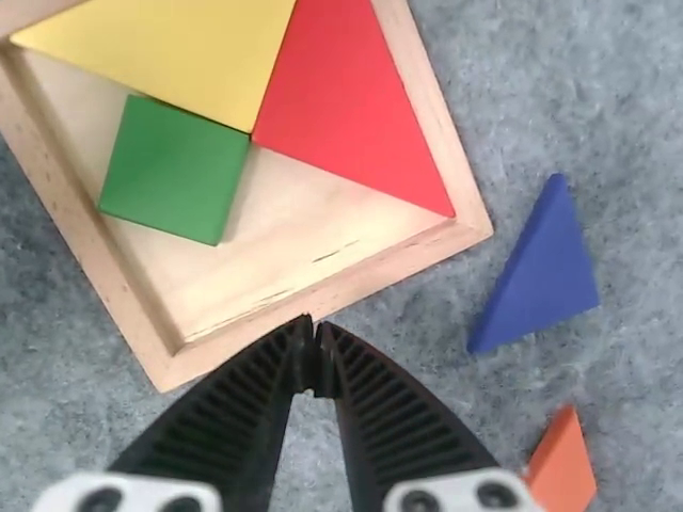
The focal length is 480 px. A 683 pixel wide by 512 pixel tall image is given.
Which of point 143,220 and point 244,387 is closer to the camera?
point 244,387

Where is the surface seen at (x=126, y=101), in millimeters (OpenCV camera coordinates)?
(-64, -44, 137)

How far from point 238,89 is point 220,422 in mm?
95

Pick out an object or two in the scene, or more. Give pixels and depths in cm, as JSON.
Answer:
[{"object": "dark blue triangle", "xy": [541, 272], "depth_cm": 16.5}]

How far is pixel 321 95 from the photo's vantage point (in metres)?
0.145

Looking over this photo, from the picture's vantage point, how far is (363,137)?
0.149 metres

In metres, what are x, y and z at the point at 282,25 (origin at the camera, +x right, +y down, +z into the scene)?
(-0.020, -0.067, 0.139)

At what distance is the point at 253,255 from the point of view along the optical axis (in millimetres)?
158

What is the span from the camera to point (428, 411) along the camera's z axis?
0.095 m

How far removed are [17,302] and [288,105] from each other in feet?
0.348

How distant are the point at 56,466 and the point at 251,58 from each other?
0.491 ft

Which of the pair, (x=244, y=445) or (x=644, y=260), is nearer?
(x=244, y=445)

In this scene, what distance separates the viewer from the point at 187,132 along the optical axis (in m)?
0.141

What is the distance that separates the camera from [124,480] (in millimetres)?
73

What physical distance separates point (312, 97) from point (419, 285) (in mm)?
72

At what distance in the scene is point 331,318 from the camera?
167 mm

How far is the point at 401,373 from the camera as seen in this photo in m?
0.106

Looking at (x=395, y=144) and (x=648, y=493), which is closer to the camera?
(x=395, y=144)
